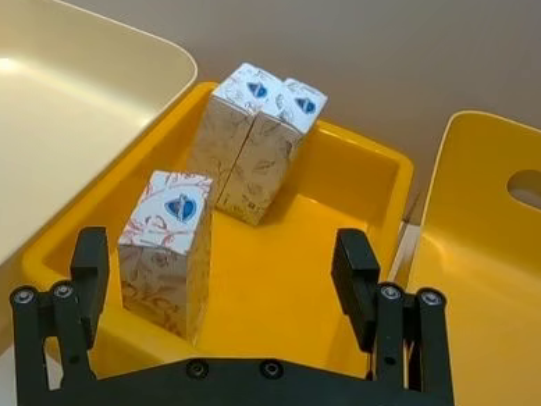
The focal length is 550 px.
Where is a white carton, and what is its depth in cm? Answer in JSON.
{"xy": [287, 118], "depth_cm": 36.7}
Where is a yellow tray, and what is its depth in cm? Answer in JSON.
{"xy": [271, 302], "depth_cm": 37.3}
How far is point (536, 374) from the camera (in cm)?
36.3
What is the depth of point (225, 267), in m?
0.39
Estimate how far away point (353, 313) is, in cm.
15.1
